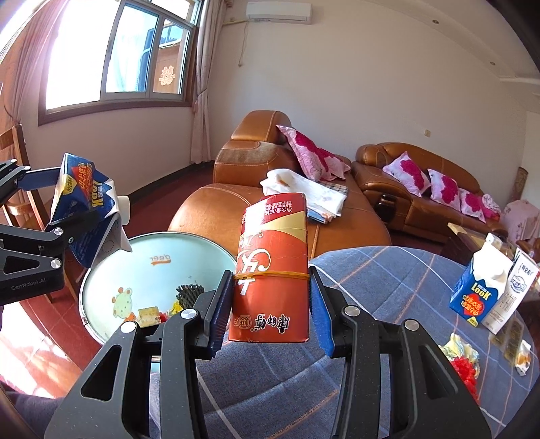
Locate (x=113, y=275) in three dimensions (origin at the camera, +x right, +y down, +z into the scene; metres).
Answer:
(-0.236, 0.083, 0.250)

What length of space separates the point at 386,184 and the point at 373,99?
4.228 feet

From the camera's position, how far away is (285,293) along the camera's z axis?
10.2 cm

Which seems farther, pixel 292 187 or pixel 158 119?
pixel 158 119

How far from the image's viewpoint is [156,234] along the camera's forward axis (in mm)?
299

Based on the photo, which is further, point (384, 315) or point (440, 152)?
point (440, 152)

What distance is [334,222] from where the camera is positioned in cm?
86.6

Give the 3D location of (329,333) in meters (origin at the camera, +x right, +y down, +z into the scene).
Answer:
(0.024, 0.042, 0.069)

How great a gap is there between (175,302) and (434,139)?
10.268ft

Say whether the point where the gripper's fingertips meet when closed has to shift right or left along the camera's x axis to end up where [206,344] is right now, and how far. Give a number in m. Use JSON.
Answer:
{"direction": "left", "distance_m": 0.023}

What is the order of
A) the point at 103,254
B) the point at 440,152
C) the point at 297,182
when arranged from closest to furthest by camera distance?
the point at 103,254 → the point at 297,182 → the point at 440,152

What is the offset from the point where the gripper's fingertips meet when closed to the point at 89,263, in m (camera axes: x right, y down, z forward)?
(-0.160, 0.001, 0.004)

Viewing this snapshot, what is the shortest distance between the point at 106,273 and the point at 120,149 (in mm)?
1580

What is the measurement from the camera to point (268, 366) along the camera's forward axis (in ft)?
0.451

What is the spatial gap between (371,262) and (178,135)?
2342 millimetres

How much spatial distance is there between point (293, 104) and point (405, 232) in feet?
6.197

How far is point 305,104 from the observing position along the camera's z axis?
2189 millimetres

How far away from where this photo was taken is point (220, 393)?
0.360 ft

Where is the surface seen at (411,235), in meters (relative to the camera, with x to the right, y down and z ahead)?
(1.388, 0.137, 1.659)

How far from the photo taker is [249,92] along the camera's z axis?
222.9 centimetres

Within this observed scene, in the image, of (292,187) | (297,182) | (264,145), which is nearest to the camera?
(292,187)

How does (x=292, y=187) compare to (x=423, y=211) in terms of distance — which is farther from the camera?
(x=423, y=211)

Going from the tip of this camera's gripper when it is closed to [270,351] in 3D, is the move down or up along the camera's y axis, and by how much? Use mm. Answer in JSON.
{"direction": "down", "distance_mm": 72}

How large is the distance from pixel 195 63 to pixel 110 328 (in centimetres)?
263.9

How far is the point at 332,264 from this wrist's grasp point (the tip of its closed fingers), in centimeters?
16.6

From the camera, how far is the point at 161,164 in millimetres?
1918

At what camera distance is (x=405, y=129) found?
2.012 m
